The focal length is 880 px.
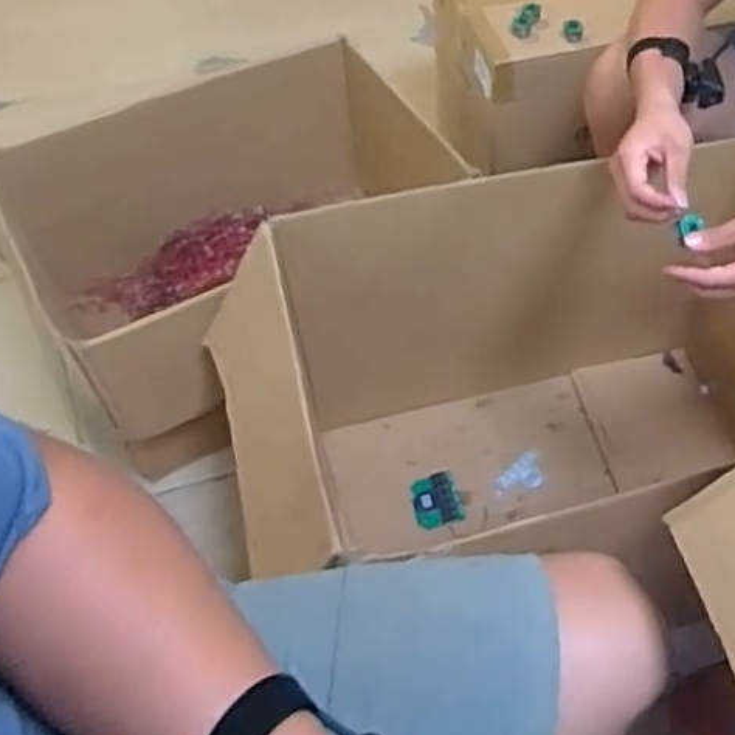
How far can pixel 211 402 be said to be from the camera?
4.260 ft

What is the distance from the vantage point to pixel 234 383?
1.262 meters

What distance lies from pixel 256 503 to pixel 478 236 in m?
0.478

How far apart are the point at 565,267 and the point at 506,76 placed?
1.103ft

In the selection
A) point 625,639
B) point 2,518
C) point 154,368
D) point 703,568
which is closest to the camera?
point 2,518

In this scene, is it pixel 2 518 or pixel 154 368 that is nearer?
pixel 2 518

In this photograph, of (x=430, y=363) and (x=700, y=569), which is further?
(x=430, y=363)

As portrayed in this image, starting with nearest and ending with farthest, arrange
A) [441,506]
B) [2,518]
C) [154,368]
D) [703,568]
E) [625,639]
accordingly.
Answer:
[2,518] < [703,568] < [625,639] < [154,368] < [441,506]

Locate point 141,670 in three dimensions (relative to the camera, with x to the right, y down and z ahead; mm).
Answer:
(-89, 124, 390)

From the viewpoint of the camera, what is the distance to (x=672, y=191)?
2.837 feet

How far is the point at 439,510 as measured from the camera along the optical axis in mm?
1367

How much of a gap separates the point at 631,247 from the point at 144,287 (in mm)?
882

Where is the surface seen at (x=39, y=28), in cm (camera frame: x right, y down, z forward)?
(-79.9, -85.3, 234.5)

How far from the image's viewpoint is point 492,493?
4.551 feet

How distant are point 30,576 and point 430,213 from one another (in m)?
0.818

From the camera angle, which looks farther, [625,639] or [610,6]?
[610,6]

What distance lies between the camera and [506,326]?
140.9 centimetres

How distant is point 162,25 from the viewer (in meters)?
2.335

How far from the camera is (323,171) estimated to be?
165.1cm

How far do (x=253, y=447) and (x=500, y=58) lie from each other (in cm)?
71.8

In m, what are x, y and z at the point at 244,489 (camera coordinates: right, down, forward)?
(-0.159, 0.163, 1.257)

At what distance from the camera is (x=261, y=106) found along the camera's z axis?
1.598m

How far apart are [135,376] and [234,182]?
56.0 cm
